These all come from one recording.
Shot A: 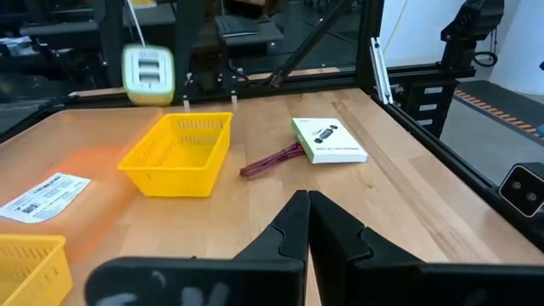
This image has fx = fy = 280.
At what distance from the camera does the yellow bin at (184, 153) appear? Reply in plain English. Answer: 44.4 cm or so.
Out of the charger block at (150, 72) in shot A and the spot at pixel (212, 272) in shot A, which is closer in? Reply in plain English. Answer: The spot at pixel (212, 272) in shot A is closer.
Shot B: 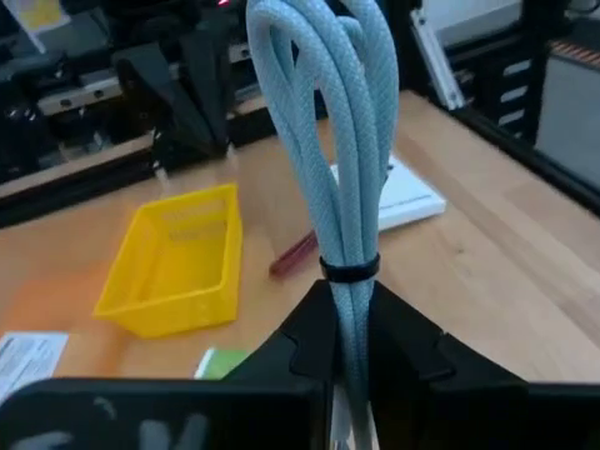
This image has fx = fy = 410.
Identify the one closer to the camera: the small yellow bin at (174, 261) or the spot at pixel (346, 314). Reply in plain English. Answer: The spot at pixel (346, 314), by the look of it.
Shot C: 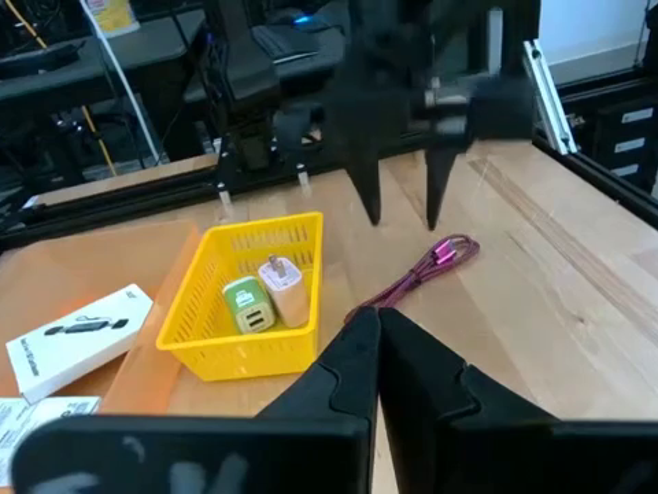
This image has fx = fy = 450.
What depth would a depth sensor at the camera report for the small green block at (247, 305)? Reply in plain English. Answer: Somewhere near 35.9 cm.
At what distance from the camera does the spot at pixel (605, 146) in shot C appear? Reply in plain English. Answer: Approximately 63.3 cm.
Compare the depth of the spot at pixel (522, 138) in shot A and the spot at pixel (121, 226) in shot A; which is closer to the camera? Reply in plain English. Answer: The spot at pixel (121, 226) in shot A is closest.
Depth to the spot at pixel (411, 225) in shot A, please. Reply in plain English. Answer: The spot at pixel (411, 225) in shot A sits about 29.5 cm away.
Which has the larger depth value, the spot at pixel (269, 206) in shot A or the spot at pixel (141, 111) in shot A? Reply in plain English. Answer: The spot at pixel (141, 111) in shot A, by depth.
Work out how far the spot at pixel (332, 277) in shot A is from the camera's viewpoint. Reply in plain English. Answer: 6.9 cm.
